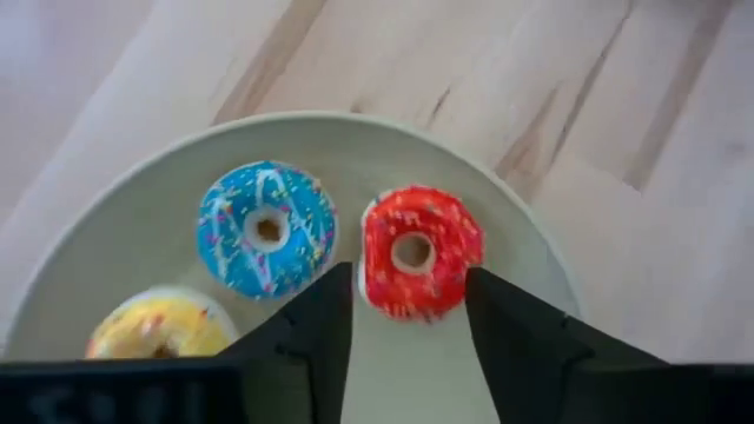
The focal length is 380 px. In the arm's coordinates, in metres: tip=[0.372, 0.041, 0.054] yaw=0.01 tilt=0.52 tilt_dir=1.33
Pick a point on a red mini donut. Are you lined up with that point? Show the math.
Red mini donut: pixel (420, 250)
Where the gripper would land: (397, 281)
Error right in the image ≈ 0.010 m
Error up in the image ≈ 0.012 m
Image right, in the arm's axes = (cos(yaw), sin(yaw)) = (cos(0.01), sin(0.01)) = (1.000, 0.010)
Image up, in the arm's axes = (-sin(yaw), cos(yaw)) = (-0.010, 1.000)
Move = error right * image right + error up * image up = 0.010 * (1.000, 0.010) + 0.012 * (-0.010, 1.000) = (0.010, 0.012) m
Goal = tip + move = (0.372, 0.041) + (0.010, 0.012) = (0.382, 0.053) m
Length of the move = sqrt(0.010^2 + 0.012^2) = 0.016 m
Lined up (within 0.02 m)? 0.016 < 0.02, so yes
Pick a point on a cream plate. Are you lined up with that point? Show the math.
Cream plate: pixel (389, 147)
Where the gripper would land: (397, 281)
Error right in the image ≈ -0.002 m
Error up in the image ≈ 0.051 m
Image right, in the arm's axes = (cos(yaw), sin(yaw)) = (cos(0.01), sin(0.01)) = (1.000, 0.010)
Image up, in the arm's axes = (-sin(yaw), cos(yaw)) = (-0.010, 1.000)
Move = error right * image right + error up * image up = -0.002 * (1.000, 0.010) + 0.051 * (-0.010, 1.000) = (-0.003, 0.051) m
Goal = tip + move = (0.372, 0.041) + (-0.003, 0.051) = (0.369, 0.092) m
Length of the move = sqrt((-0.003)^2 + 0.051^2) = 0.051 m
Lined up (within 0.02 m)? 0.051 >= 0.02, so no
